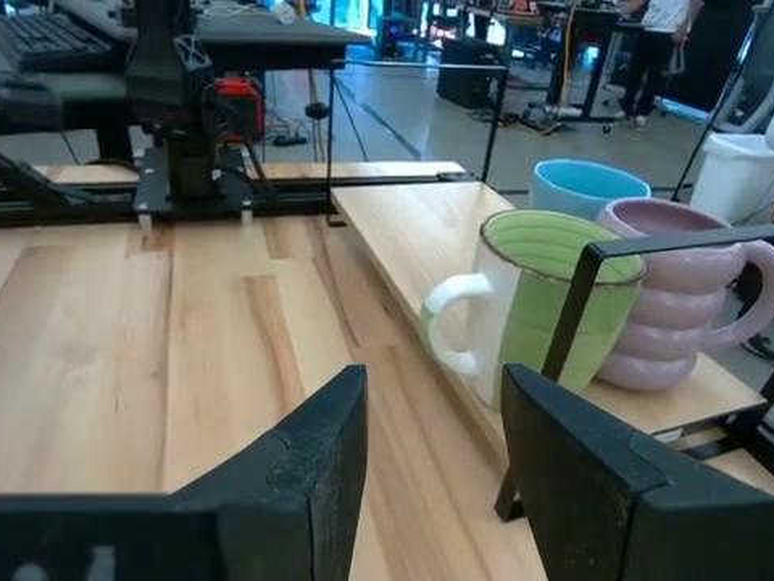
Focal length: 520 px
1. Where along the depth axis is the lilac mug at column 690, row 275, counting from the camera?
11.4 inches
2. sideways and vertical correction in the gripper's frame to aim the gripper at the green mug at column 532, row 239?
2.8 inches to the right; 0.9 inches down
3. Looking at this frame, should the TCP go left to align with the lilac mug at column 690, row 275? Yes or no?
no
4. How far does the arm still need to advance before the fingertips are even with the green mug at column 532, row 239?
7.9 inches
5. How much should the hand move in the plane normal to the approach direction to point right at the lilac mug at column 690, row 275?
6.2 inches to the right; 1.4 inches down
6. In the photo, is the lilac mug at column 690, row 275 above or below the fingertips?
above
